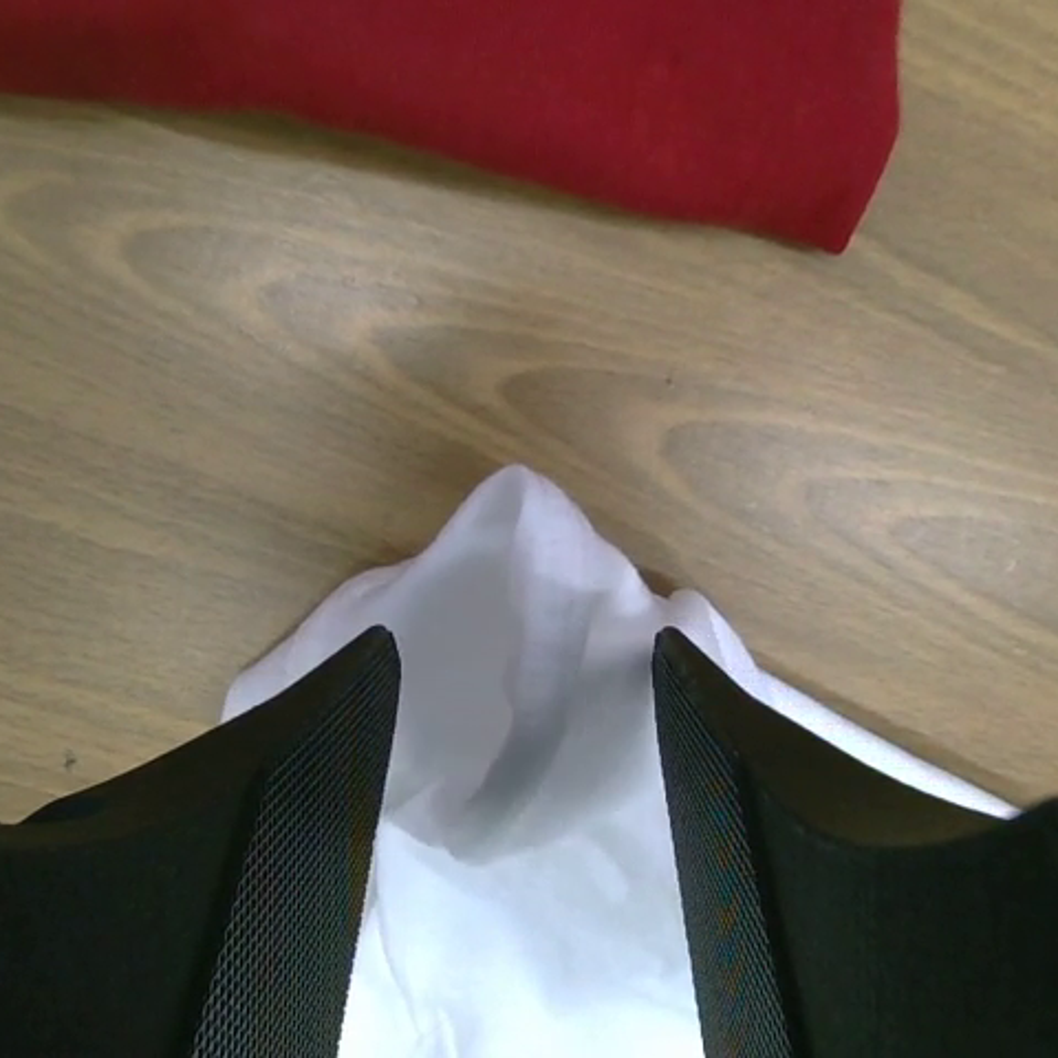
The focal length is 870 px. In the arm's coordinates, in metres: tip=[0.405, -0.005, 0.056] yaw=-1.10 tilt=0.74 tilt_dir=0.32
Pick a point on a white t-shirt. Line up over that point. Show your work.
White t-shirt: pixel (508, 618)
Going straight down, the gripper lands at: (514, 630)
Offset right in the image ≈ 0.000 m
Offset up in the image ≈ 0.001 m
Image right, in the arm's axes = (cos(yaw), sin(yaw)) = (cos(-1.10), sin(-1.10)) = (0.454, -0.891)
Image up, in the arm's axes = (-sin(yaw), cos(yaw)) = (0.891, 0.454)
Move = offset right × image right + offset up × image up = 0.000 × (0.454, -0.891) + 0.001 × (0.891, 0.454) = (0.001, 0.000) m
Target = tip + move = (0.405, -0.005) + (0.001, 0.000) = (0.406, -0.005) m
Distance to move = √(0.001² + 0.000²) = 0.001 m
Lined up before moving (within 0.02 m)? 0.001 < 0.02, so yes
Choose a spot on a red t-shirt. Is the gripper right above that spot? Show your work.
Red t-shirt: pixel (508, 89)
Going straight down, the gripper lands at: (514, 630)
Offset right in the image ≈ 0.001 m
Offset up in the image ≈ 0.094 m
Image right, in the arm's axes = (cos(yaw), sin(yaw)) = (cos(-1.10), sin(-1.10)) = (0.454, -0.891)
Image up, in the arm's axes = (-sin(yaw), cos(yaw)) = (0.891, 0.454)
Move = offset right × image right + offset up × image up = 0.001 × (0.454, -0.891) + 0.094 × (0.891, 0.454) = (0.084, 0.042) m
Target = tip + move = (0.405, -0.005) + (0.084, 0.042) = (0.489, 0.037) m
Distance to move = √(0.084² + 0.042²) = 0.094 m
Lined up (within 0.02 m)? 0.094 ≥ 0.02, so no
